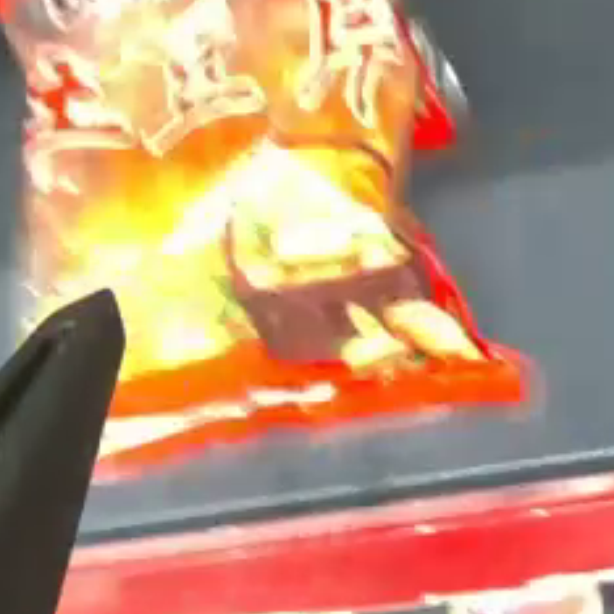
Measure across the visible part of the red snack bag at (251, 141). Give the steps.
Actual span ≈ 13.8 cm
Opposite edges: (30, 180), (413, 114)
Apparent span = √((413 − 30)² + (180 − 114)²) = 389 px
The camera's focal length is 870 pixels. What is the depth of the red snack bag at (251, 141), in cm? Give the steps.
Distance = focal length × actual span / apparent span = 870 × 13.8 / 389 = 30.9 cm
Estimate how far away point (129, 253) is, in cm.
29.8
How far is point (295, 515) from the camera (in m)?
0.296
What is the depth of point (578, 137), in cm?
37.3
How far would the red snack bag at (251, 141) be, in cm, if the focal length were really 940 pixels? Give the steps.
Distance = focal length × actual span / apparent span = 940 × 13.8 / 389 = 33.3 cm
